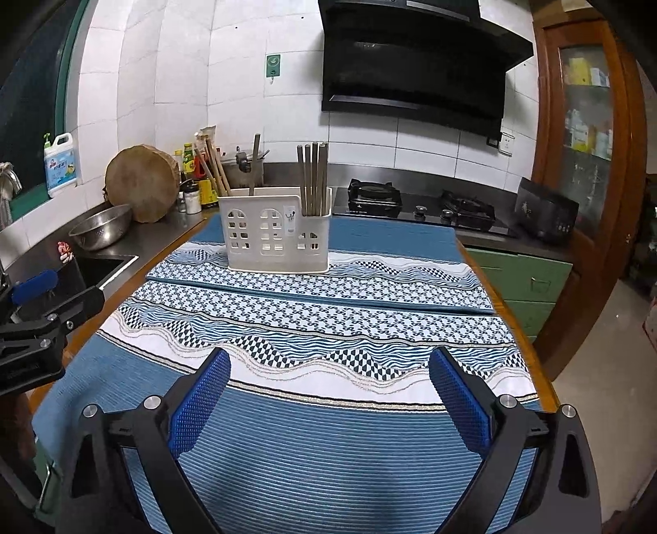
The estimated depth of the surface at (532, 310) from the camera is 0.87 m.
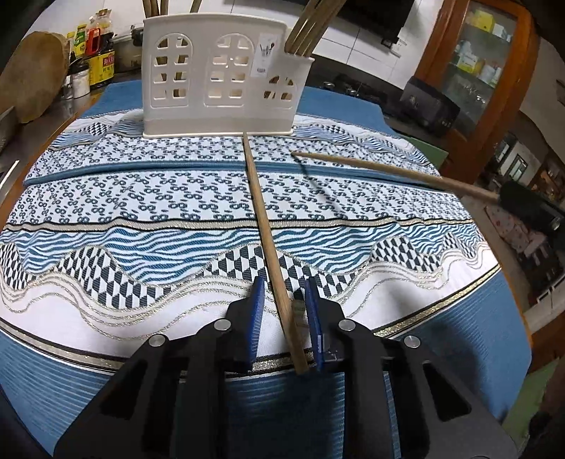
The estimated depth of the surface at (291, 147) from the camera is 0.24 m.
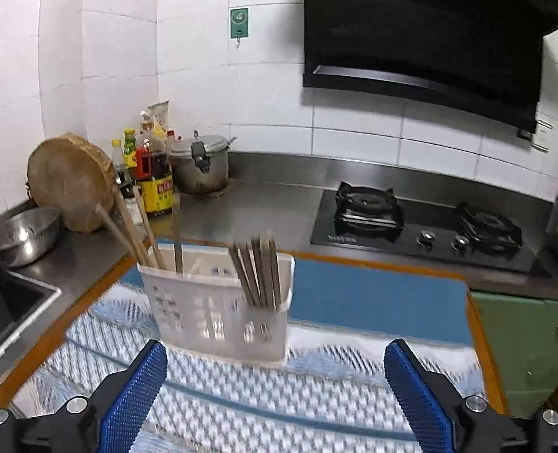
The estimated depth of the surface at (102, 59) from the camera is 0.79 m.
